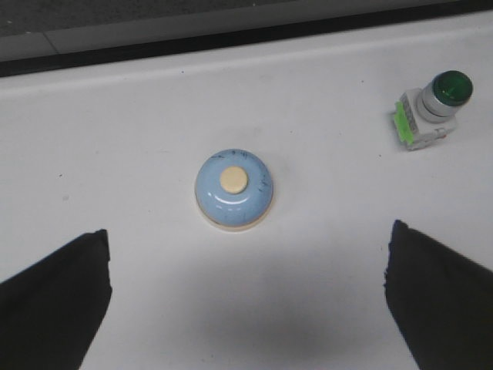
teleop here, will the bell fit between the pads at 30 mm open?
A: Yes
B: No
B
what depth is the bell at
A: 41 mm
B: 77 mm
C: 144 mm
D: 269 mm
D
